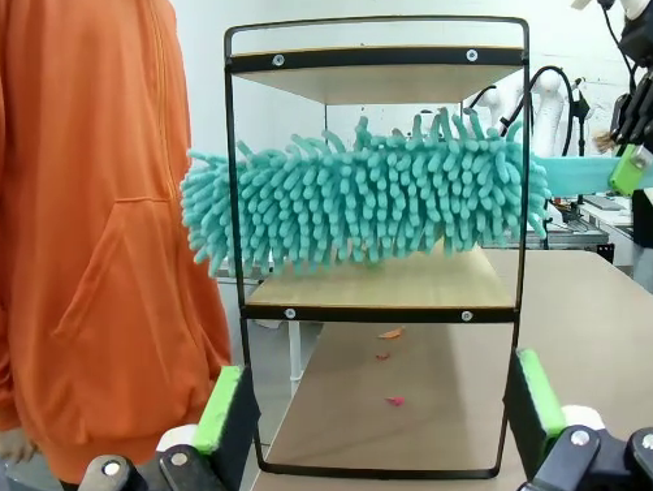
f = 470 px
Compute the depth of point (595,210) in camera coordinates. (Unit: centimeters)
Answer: 203.4 centimeters
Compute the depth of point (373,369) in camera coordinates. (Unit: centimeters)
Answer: 55.6 centimeters
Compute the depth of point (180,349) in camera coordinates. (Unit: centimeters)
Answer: 53.9 centimeters
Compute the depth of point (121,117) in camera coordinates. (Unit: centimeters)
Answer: 45.1 centimeters
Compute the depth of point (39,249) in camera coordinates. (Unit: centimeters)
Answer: 38.6 centimeters
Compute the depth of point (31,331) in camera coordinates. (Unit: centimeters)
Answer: 38.4 centimeters
